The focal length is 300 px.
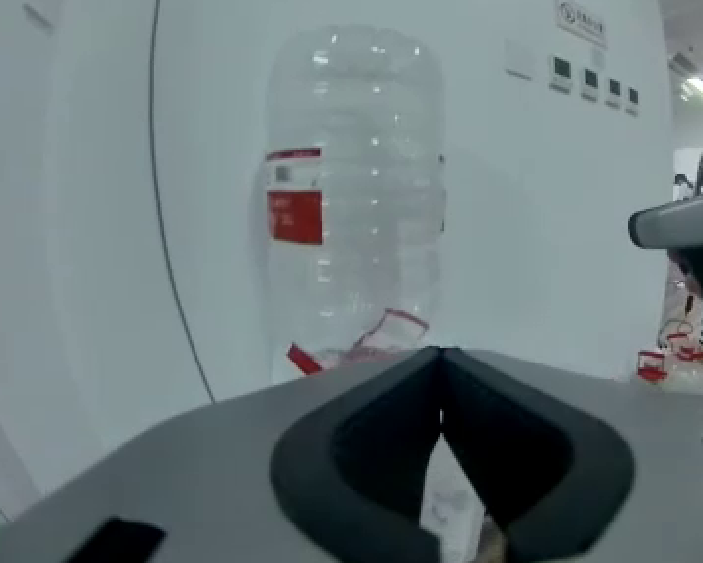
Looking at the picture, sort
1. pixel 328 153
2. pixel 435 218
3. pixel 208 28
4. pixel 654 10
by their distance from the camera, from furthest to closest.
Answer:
1. pixel 654 10
2. pixel 208 28
3. pixel 435 218
4. pixel 328 153

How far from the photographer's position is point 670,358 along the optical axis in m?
0.771

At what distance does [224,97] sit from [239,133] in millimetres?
69

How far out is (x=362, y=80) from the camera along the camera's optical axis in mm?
266

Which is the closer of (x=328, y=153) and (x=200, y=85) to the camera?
(x=328, y=153)

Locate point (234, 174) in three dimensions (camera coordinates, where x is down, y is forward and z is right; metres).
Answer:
(-0.173, 0.494, -0.208)

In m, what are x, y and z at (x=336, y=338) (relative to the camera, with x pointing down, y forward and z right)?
(0.073, 0.397, -0.020)

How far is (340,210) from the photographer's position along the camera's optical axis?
1.008 feet

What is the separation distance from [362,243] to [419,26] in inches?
19.83

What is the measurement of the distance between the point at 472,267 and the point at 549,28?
0.695 metres

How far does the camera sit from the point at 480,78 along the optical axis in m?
0.510

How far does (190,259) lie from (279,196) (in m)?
0.281

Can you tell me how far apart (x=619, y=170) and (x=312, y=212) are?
0.985 meters

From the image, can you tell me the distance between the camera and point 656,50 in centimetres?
54.4

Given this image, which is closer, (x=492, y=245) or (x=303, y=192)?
(x=303, y=192)

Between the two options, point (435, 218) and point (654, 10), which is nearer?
point (435, 218)

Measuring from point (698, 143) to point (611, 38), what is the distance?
5.291 metres

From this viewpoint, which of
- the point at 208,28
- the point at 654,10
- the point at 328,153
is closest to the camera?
the point at 328,153

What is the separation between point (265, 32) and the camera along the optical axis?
420mm

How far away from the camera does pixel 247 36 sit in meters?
0.418

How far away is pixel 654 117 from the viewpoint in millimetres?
628

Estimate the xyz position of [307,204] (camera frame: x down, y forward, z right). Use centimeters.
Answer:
(-7.9, 31.0, -4.8)

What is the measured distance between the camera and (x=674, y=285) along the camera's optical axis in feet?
7.582
